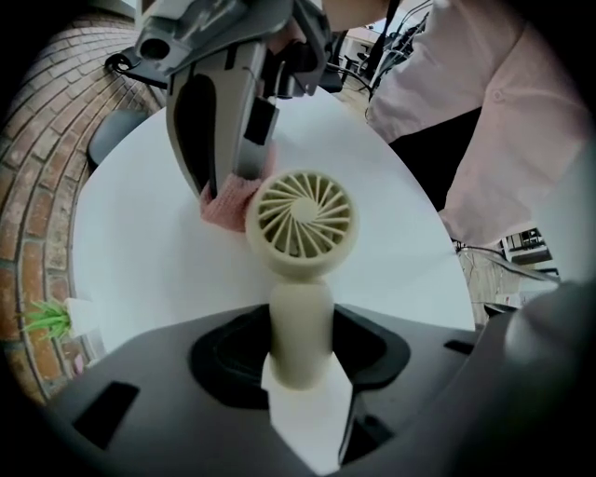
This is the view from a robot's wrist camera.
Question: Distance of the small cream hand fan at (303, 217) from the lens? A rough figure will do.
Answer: About 8 cm

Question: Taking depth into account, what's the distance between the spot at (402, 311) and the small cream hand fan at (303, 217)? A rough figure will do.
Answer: About 14 cm

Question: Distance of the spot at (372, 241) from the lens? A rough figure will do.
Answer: About 13 cm

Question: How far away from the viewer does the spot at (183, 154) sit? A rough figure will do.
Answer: About 7 cm

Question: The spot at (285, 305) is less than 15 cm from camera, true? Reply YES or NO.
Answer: YES

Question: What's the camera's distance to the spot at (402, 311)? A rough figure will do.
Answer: About 11 cm

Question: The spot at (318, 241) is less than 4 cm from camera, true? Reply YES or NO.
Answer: NO

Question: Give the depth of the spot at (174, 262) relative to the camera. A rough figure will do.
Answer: About 11 cm

